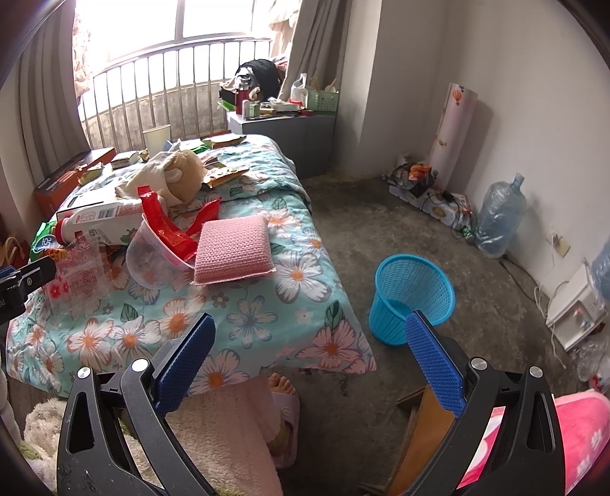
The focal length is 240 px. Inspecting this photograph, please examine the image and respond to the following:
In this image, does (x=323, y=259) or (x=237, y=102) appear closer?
(x=323, y=259)

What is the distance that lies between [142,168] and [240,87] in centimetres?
110.2

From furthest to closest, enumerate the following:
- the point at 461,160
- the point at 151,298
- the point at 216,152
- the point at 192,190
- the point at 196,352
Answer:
the point at 461,160
the point at 216,152
the point at 192,190
the point at 151,298
the point at 196,352

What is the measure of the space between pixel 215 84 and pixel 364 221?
1978mm

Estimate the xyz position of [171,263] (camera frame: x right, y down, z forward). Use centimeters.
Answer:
(-15.5, 1.3, 22.6)

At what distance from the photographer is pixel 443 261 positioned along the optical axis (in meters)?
1.00

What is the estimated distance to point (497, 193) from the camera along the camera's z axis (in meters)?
0.93

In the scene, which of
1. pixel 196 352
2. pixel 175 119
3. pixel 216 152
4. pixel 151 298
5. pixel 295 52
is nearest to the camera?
pixel 196 352

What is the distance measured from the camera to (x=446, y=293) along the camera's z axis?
0.62 meters

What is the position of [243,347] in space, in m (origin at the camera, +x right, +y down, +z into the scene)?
(-0.064, 0.088, 0.198)

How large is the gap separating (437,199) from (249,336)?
1350mm

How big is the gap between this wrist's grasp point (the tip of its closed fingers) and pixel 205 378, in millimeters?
144

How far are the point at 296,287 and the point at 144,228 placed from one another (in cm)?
17.4

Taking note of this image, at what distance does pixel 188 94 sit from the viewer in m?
1.65

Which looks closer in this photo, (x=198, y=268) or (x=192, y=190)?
(x=198, y=268)

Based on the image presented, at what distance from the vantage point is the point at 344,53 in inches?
42.26

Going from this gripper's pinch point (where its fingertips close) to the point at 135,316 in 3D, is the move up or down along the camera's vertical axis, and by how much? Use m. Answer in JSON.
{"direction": "down", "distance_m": 0.034}

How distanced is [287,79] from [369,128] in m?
0.60

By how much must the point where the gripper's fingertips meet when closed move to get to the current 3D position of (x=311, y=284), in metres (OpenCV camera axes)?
(-0.002, -0.002, 0.117)

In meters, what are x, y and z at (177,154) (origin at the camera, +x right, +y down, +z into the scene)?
(-0.208, -0.149, 0.296)

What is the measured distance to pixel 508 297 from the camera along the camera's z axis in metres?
0.87

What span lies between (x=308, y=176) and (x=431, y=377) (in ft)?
4.74

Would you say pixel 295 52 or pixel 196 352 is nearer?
pixel 196 352

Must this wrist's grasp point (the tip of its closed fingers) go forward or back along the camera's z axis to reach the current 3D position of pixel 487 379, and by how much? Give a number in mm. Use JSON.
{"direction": "back", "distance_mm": 78}

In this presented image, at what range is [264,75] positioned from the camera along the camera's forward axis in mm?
1273

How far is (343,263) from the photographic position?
0.94 metres

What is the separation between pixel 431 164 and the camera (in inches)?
50.25
